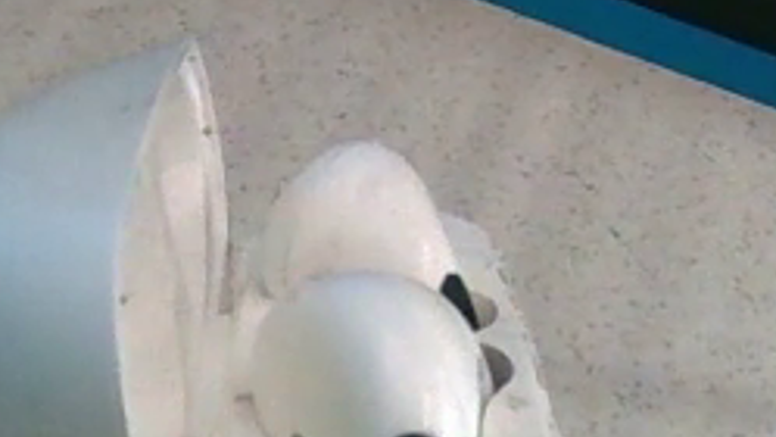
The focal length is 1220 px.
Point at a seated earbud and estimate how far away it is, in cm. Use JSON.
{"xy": [363, 360], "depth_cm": 6.3}
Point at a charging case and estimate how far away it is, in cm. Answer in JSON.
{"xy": [73, 319], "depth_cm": 5.9}
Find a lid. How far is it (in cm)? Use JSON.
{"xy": [57, 257], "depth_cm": 6.1}
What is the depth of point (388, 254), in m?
0.083
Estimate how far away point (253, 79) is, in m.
0.523
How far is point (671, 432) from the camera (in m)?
0.422
